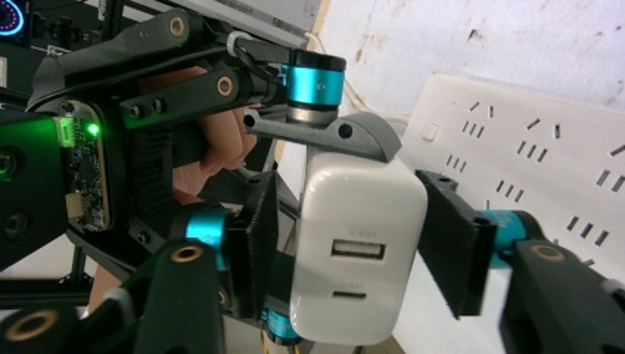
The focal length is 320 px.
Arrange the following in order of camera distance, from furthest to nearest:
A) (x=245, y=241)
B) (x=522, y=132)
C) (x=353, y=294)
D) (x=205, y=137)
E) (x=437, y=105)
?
1. (x=437, y=105)
2. (x=522, y=132)
3. (x=205, y=137)
4. (x=245, y=241)
5. (x=353, y=294)

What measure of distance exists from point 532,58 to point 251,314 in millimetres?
241

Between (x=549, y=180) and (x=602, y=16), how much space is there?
0.345ft

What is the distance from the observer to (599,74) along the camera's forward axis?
0.18m

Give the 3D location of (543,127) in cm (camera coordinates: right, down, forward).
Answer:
(12.8, -2.7, 17.7)

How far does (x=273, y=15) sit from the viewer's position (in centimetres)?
196.0

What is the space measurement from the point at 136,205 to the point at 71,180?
0.064 feet

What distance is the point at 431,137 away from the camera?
0.802 feet

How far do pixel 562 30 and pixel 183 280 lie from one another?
25.8 cm

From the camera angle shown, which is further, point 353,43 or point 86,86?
point 353,43

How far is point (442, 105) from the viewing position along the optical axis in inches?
9.42

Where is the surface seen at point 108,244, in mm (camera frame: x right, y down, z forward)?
(-66, 22, 103)

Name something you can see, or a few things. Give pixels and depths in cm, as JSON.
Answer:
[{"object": "white USB charger", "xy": [358, 255], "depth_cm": 6.1}]

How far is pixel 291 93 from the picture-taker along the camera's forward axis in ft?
0.23

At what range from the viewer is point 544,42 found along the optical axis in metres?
0.21

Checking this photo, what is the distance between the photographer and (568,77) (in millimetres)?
195

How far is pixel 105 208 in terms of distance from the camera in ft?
0.31

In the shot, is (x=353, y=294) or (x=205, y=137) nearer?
(x=353, y=294)
